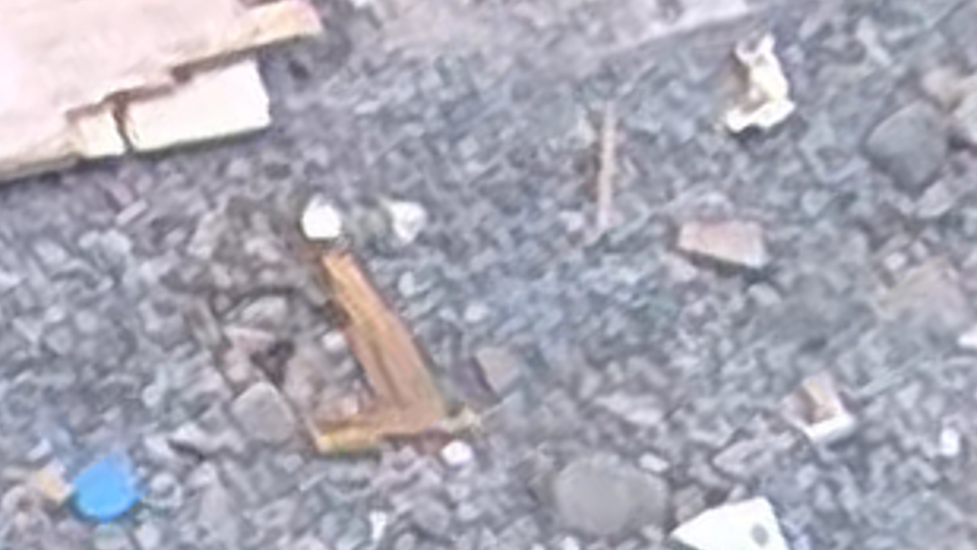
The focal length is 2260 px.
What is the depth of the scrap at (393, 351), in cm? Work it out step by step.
Endpoints: (339, 245), (339, 456)
Physical span ≈ 8.5 cm
Span in pixels = 456 − 245 = 211 px
Depth = focal length × physical span ÷ span in pixels = 2260 × 8.5 ÷ 211 = 91.0 cm
